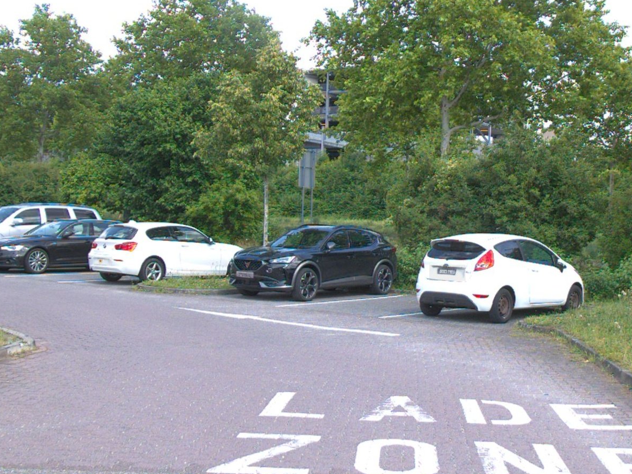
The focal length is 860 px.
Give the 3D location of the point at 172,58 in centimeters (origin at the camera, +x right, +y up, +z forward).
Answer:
(-697, 827, 4247)

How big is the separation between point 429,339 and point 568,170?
12.7m

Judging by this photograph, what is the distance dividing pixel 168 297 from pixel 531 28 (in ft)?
66.1

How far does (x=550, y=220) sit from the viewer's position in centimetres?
2393

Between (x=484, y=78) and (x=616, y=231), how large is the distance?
11.7m

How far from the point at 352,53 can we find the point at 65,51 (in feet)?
75.7

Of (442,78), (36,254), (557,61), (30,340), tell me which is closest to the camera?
(30,340)

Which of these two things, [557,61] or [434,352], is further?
[557,61]

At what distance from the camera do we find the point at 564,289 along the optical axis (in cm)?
1585

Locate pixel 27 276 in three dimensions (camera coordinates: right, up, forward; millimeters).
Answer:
(-7415, -971, 22898)

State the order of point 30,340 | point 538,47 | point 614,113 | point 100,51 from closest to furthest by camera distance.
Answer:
1. point 30,340
2. point 538,47
3. point 614,113
4. point 100,51

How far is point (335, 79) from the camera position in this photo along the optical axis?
3951cm

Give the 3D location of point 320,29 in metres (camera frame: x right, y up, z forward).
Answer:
(0.18, 7.98, 34.72)

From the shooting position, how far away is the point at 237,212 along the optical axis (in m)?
32.1

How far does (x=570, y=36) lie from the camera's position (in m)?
32.8

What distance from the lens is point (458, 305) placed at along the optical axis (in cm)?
1490

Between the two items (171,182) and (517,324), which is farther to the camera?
(171,182)

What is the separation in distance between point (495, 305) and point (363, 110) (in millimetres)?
23137

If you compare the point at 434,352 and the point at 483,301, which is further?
the point at 483,301

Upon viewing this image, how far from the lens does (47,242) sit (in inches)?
948

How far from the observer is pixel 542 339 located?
39.5 ft

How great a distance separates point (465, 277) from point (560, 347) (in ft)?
11.1

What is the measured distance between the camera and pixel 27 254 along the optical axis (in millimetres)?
23570
